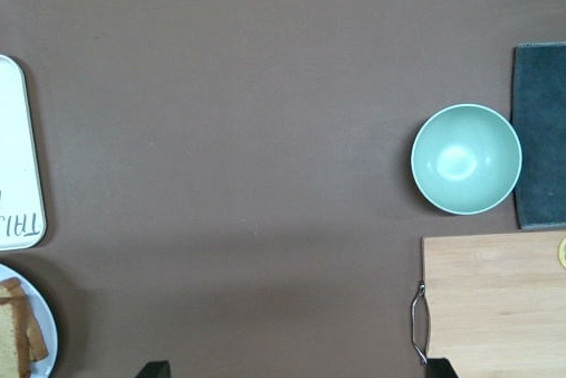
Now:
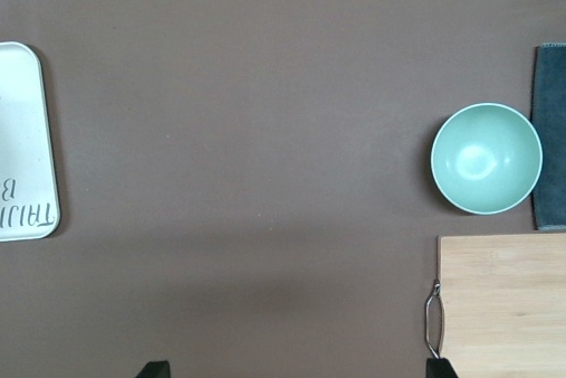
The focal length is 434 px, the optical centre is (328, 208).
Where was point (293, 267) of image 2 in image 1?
[278, 271]
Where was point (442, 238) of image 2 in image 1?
[426, 239]
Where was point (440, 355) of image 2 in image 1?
[427, 355]
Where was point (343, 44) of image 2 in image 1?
[323, 48]
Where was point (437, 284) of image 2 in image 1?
[422, 285]
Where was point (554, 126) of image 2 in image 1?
[534, 126]
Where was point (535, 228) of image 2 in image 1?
[518, 227]
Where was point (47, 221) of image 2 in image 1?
[33, 231]
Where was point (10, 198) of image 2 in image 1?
out of view
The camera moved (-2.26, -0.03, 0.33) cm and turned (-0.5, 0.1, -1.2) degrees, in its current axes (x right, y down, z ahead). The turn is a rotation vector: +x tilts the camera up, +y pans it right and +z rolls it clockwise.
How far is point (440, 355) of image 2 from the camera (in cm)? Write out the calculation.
Match in image 1: (427, 355)
Lens distortion: small
Corrected for the turn = (427, 355) rotated by (0.5, -0.1, 1.2) degrees = (423, 353)
Parallax in x = 423 - 440 = -17 px
Pixels from centre = 423 - 328 = 95 px
Depth = (focal length * move right - pixels from centre * move ahead) / parallax = (434 * (-2.26) - 95 * 0.33) / (-17) = (-980.84 - 31.35) / (-17) = -1012.19 / (-17) = 59.5 cm
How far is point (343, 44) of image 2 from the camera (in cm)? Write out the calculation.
Match in image 1: (323, 48)
Lens distortion: small
Corrected for the turn = (323, 48) rotated by (0.5, -0.1, 1.2) degrees = (326, 44)
Parallax in x = 326 - 343 = -17 px
Pixels from centre = 326 - 328 = -2 px
Depth = (focal length * move right - pixels from centre * move ahead) / parallax = (434 * (-2.26) - (-2) * 0.33) / (-17) = (-980.84 - (-0.66)) / (-17) = -980.18 / (-17) = 57.7 cm
